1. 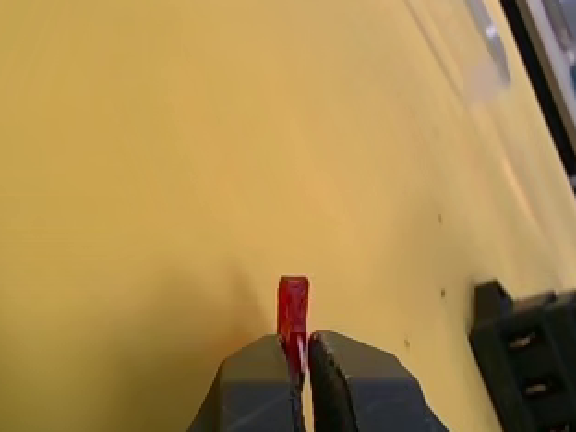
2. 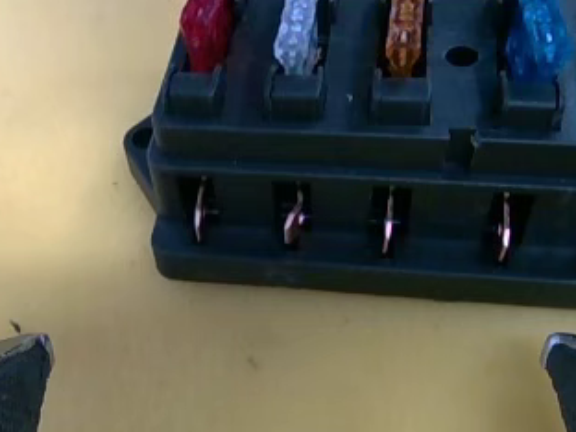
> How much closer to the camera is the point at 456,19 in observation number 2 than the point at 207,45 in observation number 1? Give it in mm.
22 mm
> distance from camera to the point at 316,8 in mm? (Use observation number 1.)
203 mm
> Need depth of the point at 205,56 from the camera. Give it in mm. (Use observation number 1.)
138 mm
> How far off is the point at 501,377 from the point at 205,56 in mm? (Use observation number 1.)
133 mm
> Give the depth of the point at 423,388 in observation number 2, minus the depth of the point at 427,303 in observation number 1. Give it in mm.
-88 mm
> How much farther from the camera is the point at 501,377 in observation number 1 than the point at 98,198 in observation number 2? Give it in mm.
81 mm
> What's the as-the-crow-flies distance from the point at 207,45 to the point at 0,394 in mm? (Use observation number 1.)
86 mm
